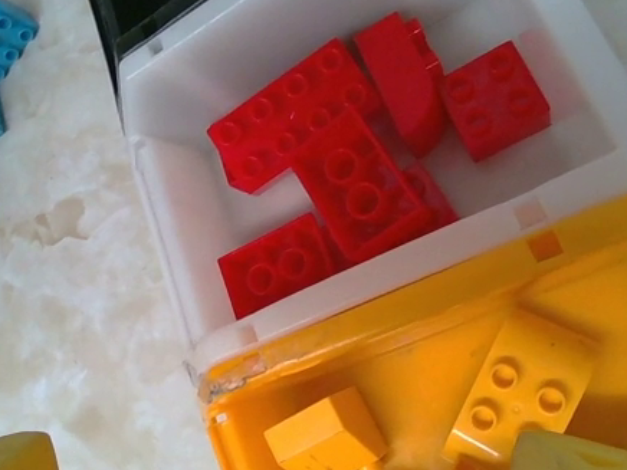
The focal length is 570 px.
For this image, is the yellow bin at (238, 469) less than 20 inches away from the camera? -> yes
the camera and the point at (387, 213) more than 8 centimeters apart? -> yes
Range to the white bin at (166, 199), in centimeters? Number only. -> 24.1
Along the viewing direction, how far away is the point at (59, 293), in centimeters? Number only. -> 31.4
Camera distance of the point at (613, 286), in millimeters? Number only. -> 206
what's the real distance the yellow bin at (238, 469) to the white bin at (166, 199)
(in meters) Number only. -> 0.114
